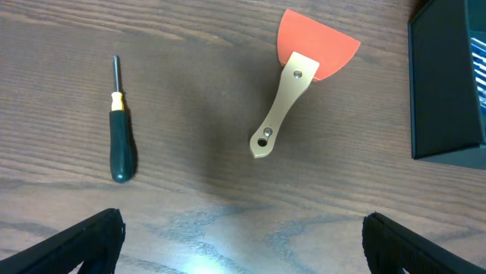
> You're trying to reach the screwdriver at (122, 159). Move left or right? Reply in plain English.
left
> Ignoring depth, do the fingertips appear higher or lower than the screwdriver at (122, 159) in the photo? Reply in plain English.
In the photo, the fingertips appear lower than the screwdriver at (122, 159).
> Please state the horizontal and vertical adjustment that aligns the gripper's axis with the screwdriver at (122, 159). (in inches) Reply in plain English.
You'd move 4.8 inches left and 2.3 inches down.
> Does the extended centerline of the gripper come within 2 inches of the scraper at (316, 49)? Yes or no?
No
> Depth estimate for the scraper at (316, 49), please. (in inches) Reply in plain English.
Its depth is about 11.4 inches.
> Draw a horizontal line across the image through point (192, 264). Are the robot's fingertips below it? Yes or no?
No.
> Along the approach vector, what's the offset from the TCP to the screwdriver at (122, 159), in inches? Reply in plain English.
5.6 inches forward.
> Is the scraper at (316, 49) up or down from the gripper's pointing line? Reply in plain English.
Go up.
